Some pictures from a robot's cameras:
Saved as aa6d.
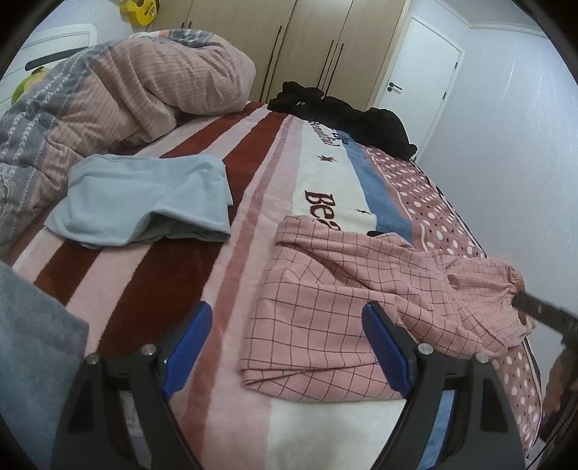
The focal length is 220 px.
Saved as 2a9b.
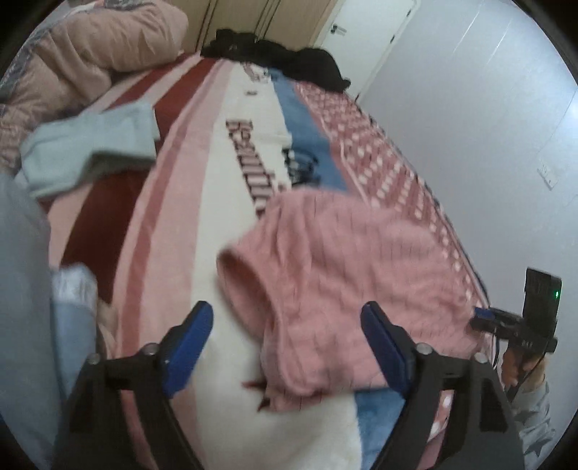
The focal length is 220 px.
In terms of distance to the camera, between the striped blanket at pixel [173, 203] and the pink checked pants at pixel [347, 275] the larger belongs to the striped blanket.
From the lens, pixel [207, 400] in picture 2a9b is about 130 millimetres away.
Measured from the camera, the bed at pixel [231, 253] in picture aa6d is 230 millimetres away.
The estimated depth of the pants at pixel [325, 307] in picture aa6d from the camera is 180 millimetres.
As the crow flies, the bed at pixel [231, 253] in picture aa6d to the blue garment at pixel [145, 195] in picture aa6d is 139 millimetres.
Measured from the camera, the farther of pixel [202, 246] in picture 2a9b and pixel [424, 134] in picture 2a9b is pixel [424, 134] in picture 2a9b.
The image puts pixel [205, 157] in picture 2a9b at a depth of 281 millimetres.
